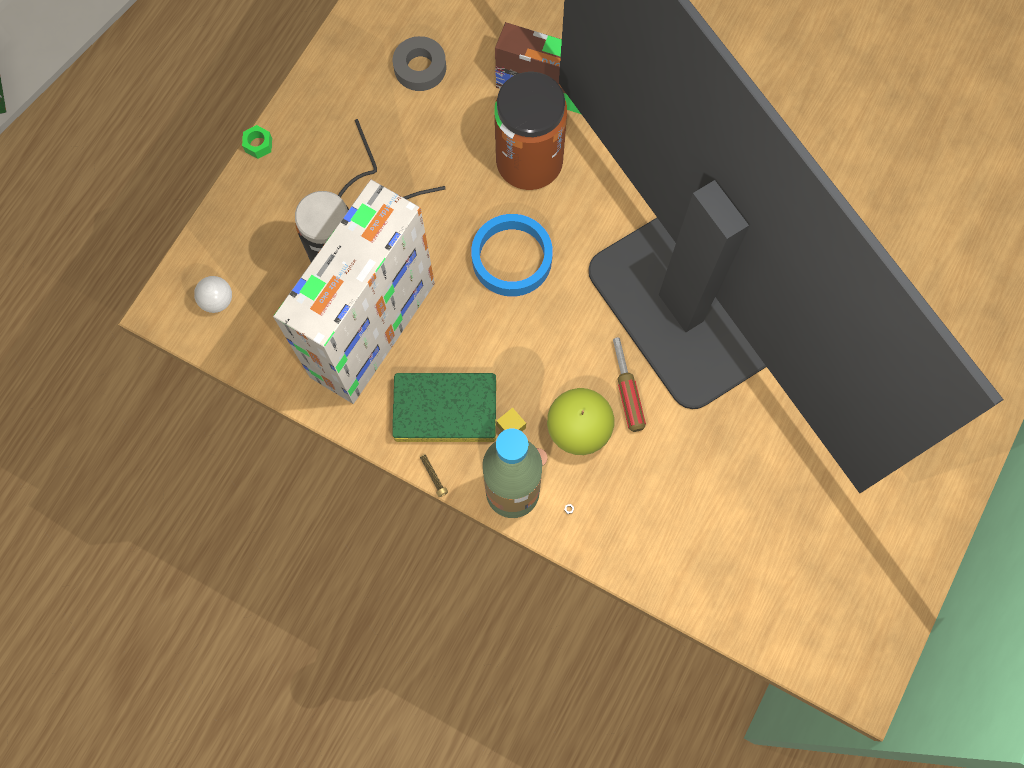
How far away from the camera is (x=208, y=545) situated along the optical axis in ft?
6.600

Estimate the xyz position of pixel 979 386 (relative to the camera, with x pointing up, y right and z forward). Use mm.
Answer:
(-2, 350, 860)

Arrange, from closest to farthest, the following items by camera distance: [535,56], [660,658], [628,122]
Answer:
1. [628,122]
2. [535,56]
3. [660,658]

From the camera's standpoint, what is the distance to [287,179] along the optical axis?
1390mm

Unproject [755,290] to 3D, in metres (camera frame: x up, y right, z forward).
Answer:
(0.093, 0.242, 1.143)

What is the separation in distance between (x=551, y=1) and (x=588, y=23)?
0.333 metres

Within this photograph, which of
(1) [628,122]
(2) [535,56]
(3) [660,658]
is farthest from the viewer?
(3) [660,658]

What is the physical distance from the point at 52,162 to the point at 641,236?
4.512ft

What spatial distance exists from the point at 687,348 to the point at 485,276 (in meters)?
0.247

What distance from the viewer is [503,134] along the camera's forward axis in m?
1.275

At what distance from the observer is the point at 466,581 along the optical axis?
1.993 meters

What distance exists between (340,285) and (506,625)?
1.002 metres

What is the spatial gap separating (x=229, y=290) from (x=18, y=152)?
1155 millimetres

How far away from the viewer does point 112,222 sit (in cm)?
218.4

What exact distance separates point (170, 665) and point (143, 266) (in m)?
0.737

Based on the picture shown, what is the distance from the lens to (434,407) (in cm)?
128.4

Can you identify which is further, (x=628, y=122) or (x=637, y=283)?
(x=637, y=283)

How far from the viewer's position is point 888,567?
49.49 inches

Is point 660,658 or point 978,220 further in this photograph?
point 660,658

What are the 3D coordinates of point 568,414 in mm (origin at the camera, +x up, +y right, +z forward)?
(-33, 61, 1238)

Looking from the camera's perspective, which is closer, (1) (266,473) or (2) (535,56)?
(2) (535,56)

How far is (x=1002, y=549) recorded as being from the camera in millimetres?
1149

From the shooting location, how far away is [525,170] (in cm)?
133.0
